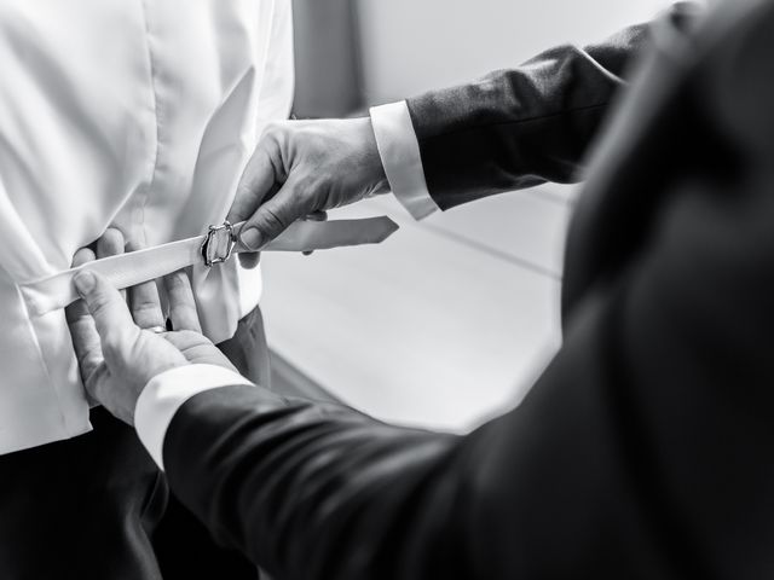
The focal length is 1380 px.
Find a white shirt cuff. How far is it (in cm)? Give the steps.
Position in the image: (402, 157)
Endpoints: (385, 105), (421, 218)
Size in pixels = sqrt((421 - 385)**2 + (218 - 105)**2) = 119 px
Actual size ~ 9.2 cm
Depth = focal length * actual size / size in pixels = 1380 * 9.2 / 119 = 106.7 cm
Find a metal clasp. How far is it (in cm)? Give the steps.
Position in the image: (219, 244)
Endpoints: (207, 266), (229, 222)
Size in pixels = sqrt((229 - 207)**2 + (266 - 222)**2) = 49 px
Actual size ~ 3.4 cm
Depth = focal length * actual size / size in pixels = 1380 * 3.4 / 49 = 95.8 cm
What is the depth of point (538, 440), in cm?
64.3
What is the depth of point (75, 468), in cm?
96.0
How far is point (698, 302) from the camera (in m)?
0.601
